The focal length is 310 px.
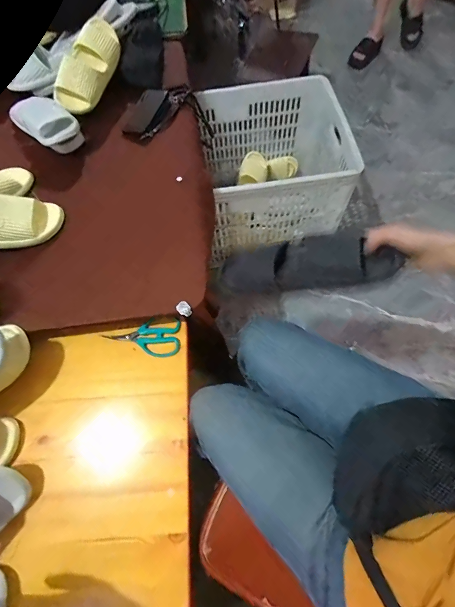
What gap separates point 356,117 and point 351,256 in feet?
4.67

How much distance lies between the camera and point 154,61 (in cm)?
101.7

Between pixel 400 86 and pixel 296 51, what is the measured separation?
761 mm

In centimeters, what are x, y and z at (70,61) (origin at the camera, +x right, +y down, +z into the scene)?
(-41.7, -64.3, 81.7)

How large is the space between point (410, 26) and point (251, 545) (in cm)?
262.6

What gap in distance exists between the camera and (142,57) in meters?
0.98

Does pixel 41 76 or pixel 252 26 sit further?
pixel 252 26

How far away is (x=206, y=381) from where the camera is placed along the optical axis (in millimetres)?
605

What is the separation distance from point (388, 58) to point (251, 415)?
2.32 meters

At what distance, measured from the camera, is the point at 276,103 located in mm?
1154

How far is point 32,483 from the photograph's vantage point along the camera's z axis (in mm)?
525

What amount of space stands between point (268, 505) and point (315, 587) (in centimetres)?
11.0

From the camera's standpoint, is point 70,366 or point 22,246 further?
point 22,246

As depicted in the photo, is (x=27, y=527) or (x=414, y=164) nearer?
(x=27, y=527)

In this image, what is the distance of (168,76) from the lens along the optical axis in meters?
1.07

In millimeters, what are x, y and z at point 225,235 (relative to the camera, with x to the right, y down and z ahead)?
(-7, -242, 1088)

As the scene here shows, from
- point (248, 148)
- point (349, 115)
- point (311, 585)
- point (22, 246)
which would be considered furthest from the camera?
point (349, 115)

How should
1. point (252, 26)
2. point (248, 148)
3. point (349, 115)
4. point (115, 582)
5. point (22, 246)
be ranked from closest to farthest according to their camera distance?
point (115, 582), point (22, 246), point (248, 148), point (349, 115), point (252, 26)

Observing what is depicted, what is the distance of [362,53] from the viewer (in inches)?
69.54

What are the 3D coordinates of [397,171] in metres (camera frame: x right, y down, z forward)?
(0.777, -0.606, 1.409)

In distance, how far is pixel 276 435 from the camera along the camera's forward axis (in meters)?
0.49

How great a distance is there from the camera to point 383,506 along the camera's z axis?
37.8cm

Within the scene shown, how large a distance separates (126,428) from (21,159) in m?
0.76
